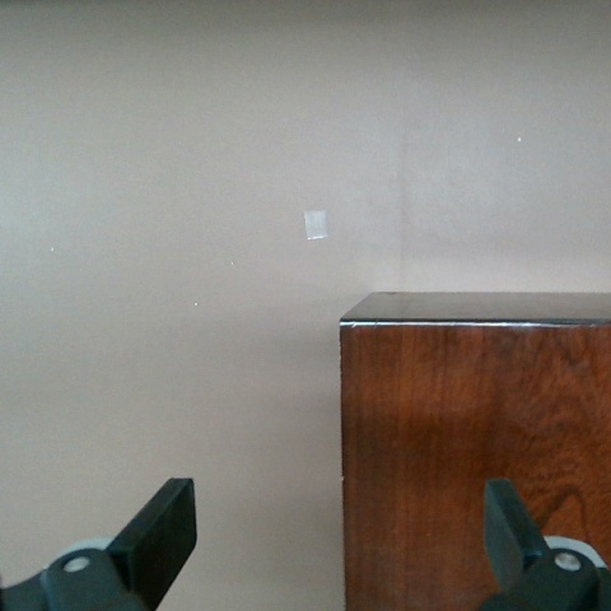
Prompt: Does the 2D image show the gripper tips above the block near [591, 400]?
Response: no

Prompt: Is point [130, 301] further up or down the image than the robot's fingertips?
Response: up

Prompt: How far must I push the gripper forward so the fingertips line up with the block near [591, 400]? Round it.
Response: 6 inches

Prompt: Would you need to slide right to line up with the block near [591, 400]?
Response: yes

